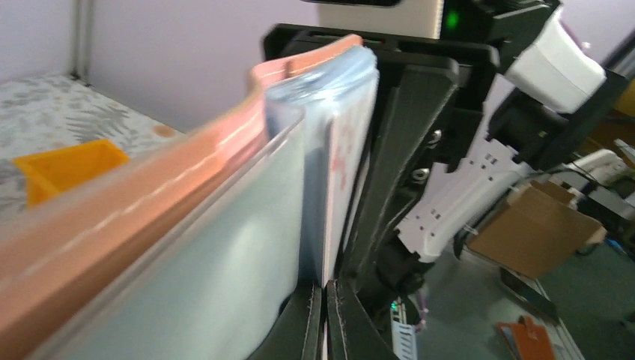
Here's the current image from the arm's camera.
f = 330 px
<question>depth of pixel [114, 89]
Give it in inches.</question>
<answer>Roughly 30.5 inches.</answer>
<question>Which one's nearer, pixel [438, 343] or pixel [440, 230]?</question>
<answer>Pixel [440, 230].</answer>
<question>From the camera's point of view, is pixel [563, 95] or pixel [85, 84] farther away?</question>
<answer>Pixel [85, 84].</answer>
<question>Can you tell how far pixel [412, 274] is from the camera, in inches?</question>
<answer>Roughly 19.1 inches.</answer>
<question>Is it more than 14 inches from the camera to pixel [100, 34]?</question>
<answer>Yes.</answer>
